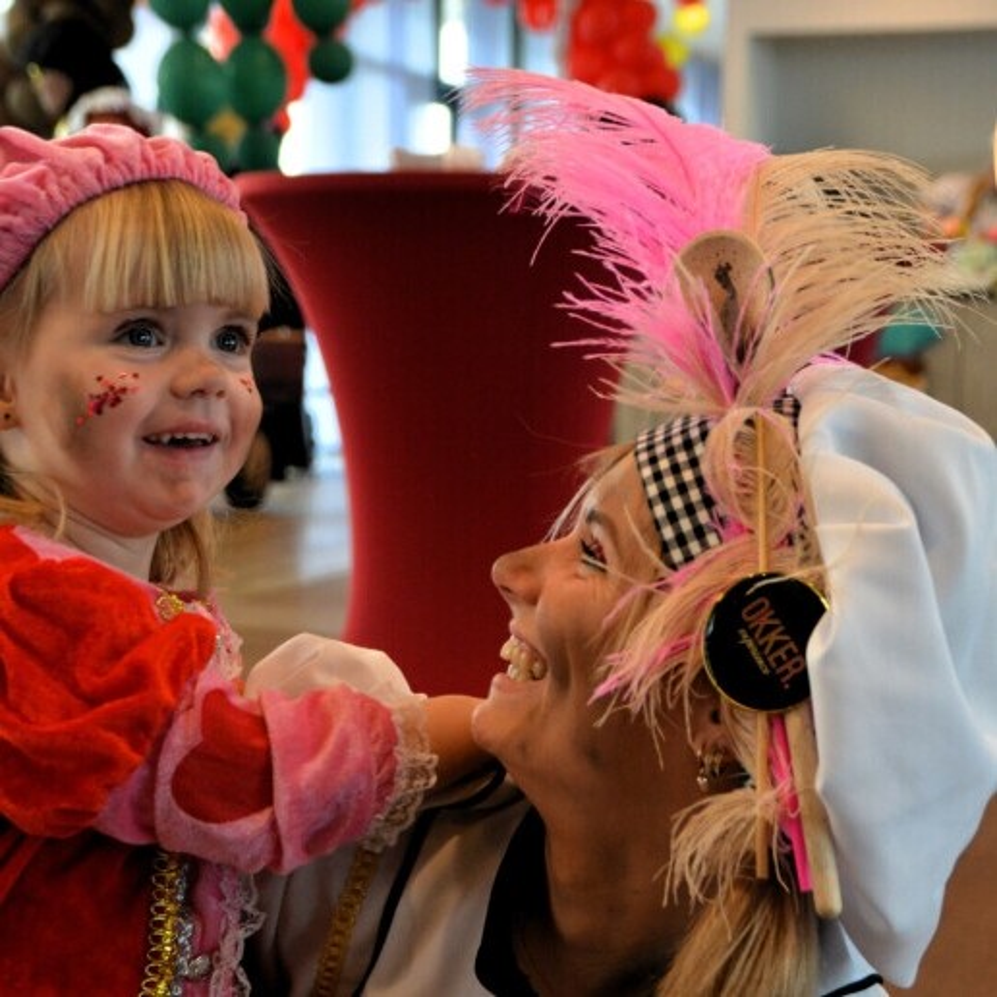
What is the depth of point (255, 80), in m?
4.020
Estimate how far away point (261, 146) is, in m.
4.340
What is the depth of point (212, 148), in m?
4.188
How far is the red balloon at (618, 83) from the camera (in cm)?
661.3
